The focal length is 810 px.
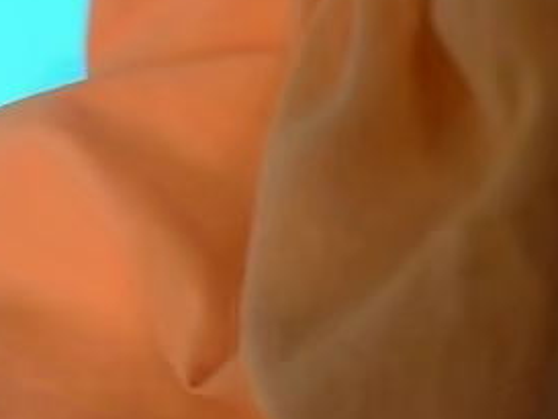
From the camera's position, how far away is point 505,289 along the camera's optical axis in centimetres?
7.4

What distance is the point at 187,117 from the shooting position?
0.439ft

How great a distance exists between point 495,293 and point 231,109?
6.9cm

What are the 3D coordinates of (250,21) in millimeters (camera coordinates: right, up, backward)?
(-5, 32, -136)

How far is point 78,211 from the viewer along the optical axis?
0.431 feet

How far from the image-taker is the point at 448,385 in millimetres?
73

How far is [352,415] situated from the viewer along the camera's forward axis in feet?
0.25

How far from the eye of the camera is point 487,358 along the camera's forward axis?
0.07 metres

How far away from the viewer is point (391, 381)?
7.5 cm

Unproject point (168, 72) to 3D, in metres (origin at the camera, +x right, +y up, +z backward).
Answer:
(-0.018, 0.023, -0.136)

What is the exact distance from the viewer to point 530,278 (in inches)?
2.93

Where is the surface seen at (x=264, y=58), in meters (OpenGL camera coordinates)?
(-0.002, 0.025, -0.133)

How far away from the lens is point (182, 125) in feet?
0.44
